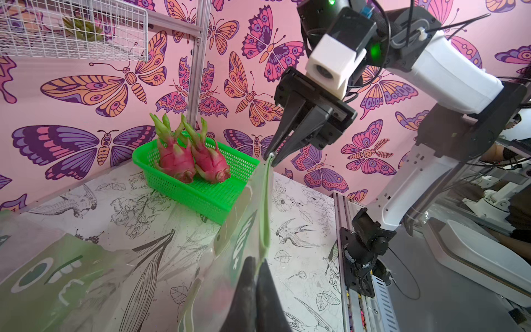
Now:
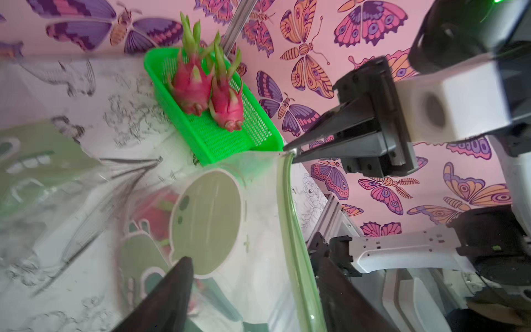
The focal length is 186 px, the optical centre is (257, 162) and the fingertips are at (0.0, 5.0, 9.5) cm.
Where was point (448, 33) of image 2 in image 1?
[314, 34]
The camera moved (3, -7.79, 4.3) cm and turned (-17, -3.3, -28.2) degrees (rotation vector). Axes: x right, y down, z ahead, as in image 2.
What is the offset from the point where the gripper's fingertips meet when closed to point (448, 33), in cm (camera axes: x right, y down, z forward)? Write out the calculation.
In image 1: (314, 34)
Lens distortion: small, but non-square pixels can throw off triangulation
Depth by eye: about 16.0 cm
Right of the camera: about 16.6 cm
Down from the camera: about -10.4 cm
From the fingertips = (right, down, depth) - fingertips = (16.6, -10.4, 16.0) - (0.0, 5.0, 9.5) = (16.6, -15.4, 6.5) cm
Between the fingers? no
